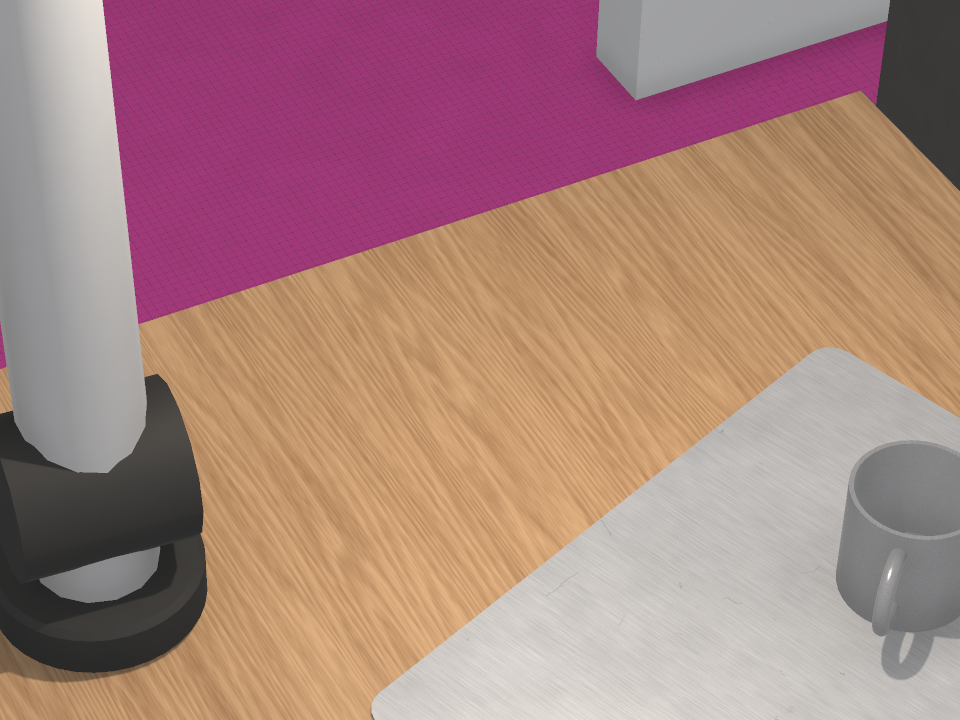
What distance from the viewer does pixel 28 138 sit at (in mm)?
1622

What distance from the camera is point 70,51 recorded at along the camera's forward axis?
1601 millimetres

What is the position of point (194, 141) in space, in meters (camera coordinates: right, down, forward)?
(-0.310, -0.237, 3.395)

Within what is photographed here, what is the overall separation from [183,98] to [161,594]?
5.529 feet

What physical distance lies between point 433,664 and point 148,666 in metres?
0.167

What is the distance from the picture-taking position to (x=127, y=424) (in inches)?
68.89

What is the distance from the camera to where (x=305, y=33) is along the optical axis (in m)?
3.542

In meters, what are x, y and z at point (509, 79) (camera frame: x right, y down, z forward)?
(0.033, -0.313, 3.487)

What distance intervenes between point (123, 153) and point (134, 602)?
5.281 feet

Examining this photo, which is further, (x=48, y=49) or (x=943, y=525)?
(x=943, y=525)

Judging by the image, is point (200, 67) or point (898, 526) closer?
point (898, 526)

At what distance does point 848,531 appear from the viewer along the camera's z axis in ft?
6.057

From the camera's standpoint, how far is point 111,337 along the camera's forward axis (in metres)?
1.711

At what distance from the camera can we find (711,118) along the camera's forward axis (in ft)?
11.295

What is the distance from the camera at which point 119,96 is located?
3450 millimetres

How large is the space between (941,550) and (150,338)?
54.7 cm

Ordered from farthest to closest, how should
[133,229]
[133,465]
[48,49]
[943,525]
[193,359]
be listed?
[133,229] → [193,359] → [943,525] → [133,465] → [48,49]
